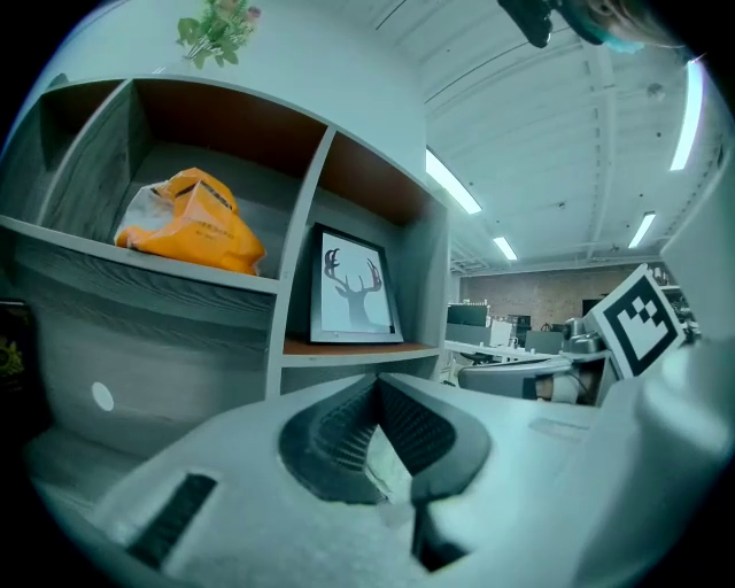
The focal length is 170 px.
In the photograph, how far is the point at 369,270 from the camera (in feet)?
1.011

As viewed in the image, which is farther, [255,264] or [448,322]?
[448,322]

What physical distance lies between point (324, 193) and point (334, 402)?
338mm

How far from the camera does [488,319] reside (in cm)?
203.8

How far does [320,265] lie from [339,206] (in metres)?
0.147

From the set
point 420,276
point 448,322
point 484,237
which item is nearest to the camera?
point 420,276

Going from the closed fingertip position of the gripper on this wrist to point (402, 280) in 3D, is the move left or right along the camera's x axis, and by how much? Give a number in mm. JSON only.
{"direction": "right", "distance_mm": 59}

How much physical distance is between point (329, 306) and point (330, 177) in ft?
0.724

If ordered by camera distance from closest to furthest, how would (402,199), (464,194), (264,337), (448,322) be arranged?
(264,337)
(402,199)
(464,194)
(448,322)

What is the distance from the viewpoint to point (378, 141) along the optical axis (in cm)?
37.6

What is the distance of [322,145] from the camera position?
0.160 meters

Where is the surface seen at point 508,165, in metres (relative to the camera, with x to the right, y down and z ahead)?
(1.619, -1.506, 1.472)

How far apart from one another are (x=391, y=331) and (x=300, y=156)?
0.311 m

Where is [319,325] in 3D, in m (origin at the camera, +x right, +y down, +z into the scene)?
(-0.066, 0.042, 0.208)

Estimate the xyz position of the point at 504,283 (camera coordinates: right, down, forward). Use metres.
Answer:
(3.692, -0.239, 4.152)

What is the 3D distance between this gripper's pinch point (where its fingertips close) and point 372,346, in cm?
13.3

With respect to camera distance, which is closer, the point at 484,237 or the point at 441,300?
the point at 441,300

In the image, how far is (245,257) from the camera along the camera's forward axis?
15.3cm

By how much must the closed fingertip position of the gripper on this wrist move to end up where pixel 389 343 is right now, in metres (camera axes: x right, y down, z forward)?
(0.020, 0.030, 0.158)

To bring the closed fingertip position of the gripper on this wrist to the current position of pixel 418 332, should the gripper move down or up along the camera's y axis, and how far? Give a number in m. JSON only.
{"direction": "down", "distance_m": 0.025}

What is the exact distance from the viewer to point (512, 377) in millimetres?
101

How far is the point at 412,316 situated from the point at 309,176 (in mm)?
291

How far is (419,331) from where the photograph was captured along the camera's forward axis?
1.042 ft

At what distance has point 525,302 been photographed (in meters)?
3.632

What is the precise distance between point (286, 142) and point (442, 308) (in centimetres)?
35.8

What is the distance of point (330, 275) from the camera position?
254 mm

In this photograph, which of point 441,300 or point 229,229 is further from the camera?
point 441,300
